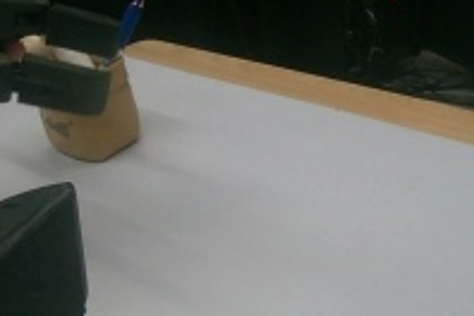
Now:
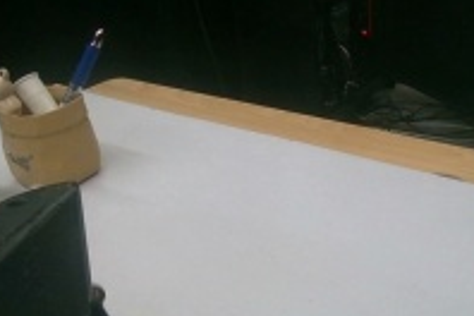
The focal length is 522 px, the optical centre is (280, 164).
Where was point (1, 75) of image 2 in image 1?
[39, 35]
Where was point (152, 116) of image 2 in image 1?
[188, 80]
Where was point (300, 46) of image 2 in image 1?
[326, 9]
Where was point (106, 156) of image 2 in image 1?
[145, 123]
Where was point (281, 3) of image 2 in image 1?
out of view
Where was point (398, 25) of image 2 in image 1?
out of view
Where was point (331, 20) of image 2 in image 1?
out of view
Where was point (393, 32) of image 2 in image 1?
out of view
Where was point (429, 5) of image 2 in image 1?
out of view
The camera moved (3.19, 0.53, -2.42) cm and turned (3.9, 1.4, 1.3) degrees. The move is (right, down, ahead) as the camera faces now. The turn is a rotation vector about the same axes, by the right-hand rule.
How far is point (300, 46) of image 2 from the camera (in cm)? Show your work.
Same point in image 1: (326, 9)
Lens distortion: small
Without the rotation = (326, 9) rotated by (-3.9, -1.4, -1.3) degrees = (309, 46)
Shift in x = 309 - 300 = 9 px, too small to triangulate
Estimated depth ≈ 174.0 cm
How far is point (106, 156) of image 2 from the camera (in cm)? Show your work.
Same point in image 1: (145, 123)
Lens distortion: small
Without the rotation = (145, 123) rotated by (-3.9, -1.4, -1.3) degrees = (131, 162)
Shift in x = 131 - 106 = 25 px
Pixels from centre = 131 - 280 = -149 px
Depth = (focal length · move right - pixels from centre · move ahead) / shift = (522 · 3.19 - (-149) · (-2.42)) / 25 = (1665.18 - 360.58) / 25 = 1304.6 / 25 = 52.2 cm
